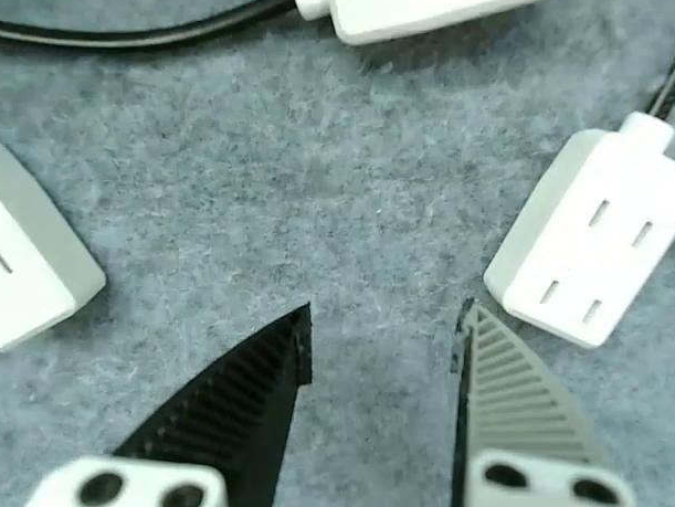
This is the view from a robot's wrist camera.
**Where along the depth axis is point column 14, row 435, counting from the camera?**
16.5 cm

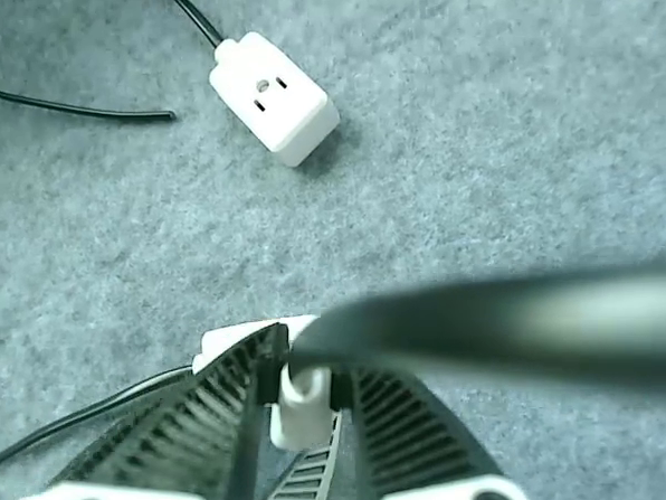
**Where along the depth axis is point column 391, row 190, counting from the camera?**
19.4 cm

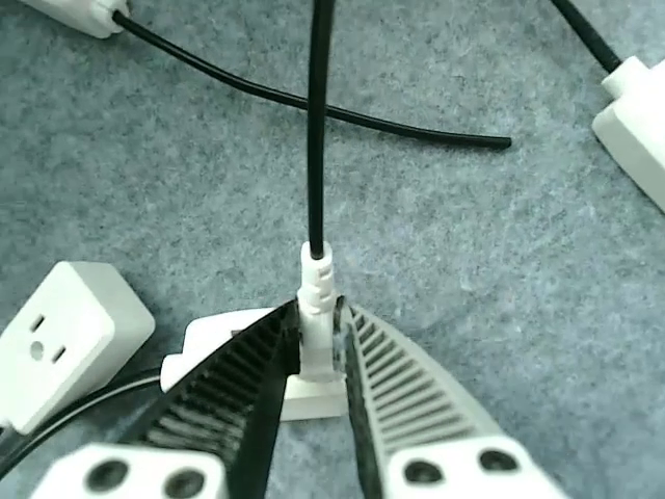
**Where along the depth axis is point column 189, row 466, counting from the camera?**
7.2 cm

